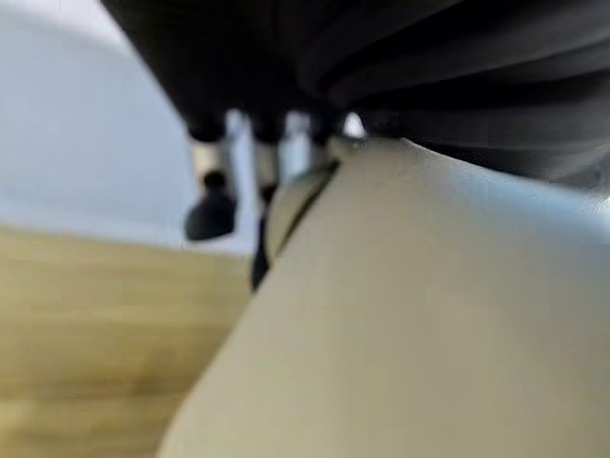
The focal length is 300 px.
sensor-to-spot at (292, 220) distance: 0.08 meters
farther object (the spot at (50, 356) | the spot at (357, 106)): the spot at (50, 356)
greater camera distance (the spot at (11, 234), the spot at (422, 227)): the spot at (11, 234)
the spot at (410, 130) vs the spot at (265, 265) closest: the spot at (410, 130)
